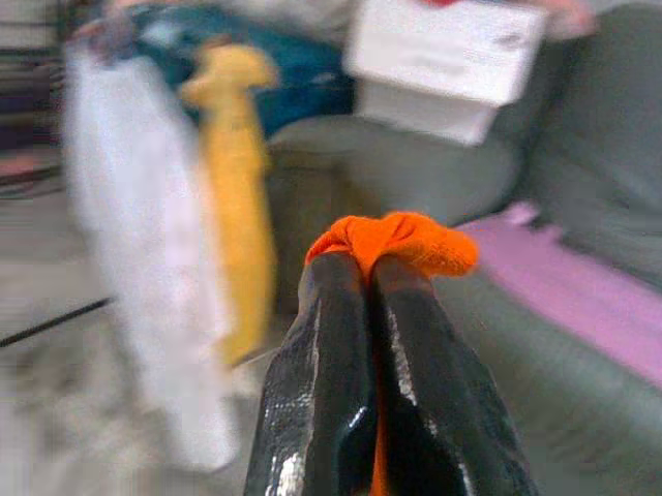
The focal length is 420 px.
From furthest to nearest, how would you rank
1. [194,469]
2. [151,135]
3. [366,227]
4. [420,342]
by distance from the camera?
[194,469], [151,135], [366,227], [420,342]

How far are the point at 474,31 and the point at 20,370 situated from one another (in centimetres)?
119.2

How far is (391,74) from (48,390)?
3.216ft

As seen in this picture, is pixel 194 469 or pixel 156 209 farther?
pixel 194 469

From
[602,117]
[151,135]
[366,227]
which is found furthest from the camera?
[602,117]

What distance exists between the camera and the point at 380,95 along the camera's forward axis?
95.2cm

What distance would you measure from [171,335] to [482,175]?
0.751 metres

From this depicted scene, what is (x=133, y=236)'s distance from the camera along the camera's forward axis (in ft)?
1.659

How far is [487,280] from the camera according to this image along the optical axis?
0.758m

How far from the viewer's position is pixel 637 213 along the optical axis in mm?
940

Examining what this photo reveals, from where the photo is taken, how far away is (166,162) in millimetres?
488

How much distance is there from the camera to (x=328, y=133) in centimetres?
88.5

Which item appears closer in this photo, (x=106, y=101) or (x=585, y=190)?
(x=106, y=101)

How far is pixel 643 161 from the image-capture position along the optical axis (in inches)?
36.16

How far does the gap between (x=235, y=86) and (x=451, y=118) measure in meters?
0.541

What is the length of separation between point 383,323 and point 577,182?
1.108 metres

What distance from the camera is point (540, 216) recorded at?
3.433 feet

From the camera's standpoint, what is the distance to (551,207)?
3.379 feet

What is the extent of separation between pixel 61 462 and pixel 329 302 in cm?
96.4

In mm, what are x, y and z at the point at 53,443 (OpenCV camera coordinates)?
(-542, 381, 803)

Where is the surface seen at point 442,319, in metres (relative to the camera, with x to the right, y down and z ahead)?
(0.018, 0.012, 0.069)

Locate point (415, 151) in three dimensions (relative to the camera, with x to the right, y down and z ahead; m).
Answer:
(0.170, -0.200, 0.880)

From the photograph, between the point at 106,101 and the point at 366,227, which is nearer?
the point at 366,227
